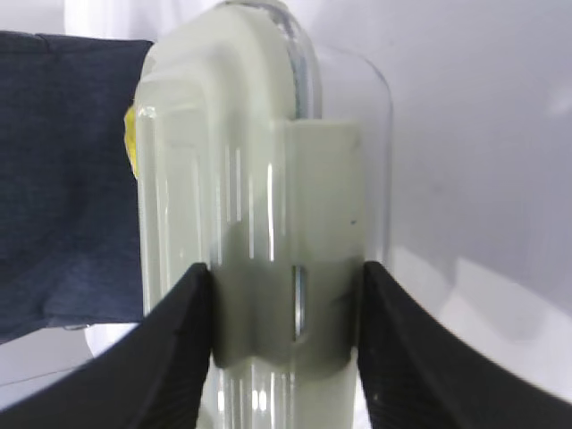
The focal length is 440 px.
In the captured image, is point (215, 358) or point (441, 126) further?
point (441, 126)

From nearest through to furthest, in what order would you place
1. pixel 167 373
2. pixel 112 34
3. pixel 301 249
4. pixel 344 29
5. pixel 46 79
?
pixel 167 373 < pixel 301 249 < pixel 344 29 < pixel 46 79 < pixel 112 34

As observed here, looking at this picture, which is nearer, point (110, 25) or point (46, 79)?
point (46, 79)

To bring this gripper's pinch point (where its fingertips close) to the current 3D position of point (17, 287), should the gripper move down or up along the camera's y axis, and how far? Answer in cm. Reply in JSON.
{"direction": "down", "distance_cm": 3.4}

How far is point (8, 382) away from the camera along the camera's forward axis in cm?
77.6

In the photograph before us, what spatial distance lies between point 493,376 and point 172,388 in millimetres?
52

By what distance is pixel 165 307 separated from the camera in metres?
0.092

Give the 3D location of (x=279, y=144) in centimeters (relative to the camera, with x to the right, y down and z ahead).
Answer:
(-0.2, -1.1, 8.8)

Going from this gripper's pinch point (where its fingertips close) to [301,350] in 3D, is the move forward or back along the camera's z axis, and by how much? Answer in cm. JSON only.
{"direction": "back", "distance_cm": 2.6}

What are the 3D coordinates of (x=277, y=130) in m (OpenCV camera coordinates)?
(-0.002, -0.014, 0.088)

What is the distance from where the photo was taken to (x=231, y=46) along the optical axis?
4.00 inches

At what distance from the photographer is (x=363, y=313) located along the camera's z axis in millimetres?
102

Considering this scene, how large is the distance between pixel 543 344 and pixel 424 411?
0.065 m

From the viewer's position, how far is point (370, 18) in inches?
6.07

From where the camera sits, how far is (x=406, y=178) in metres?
0.145

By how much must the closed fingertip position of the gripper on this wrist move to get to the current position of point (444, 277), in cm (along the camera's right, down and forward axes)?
(4.9, -0.1, 1.4)

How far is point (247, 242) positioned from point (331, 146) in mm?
28

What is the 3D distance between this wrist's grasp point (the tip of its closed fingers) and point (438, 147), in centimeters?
6.3

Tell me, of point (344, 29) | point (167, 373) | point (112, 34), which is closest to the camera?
point (167, 373)

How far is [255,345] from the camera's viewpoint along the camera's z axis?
0.101 meters

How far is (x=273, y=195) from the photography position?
0.091 meters

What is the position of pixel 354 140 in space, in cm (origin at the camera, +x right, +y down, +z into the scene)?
(1.4, -1.2, 9.3)

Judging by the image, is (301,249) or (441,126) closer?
(301,249)

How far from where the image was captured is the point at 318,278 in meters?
0.094

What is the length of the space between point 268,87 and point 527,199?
7.2cm

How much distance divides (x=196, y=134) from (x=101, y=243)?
23.6cm

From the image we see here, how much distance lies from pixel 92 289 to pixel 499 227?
0.298m
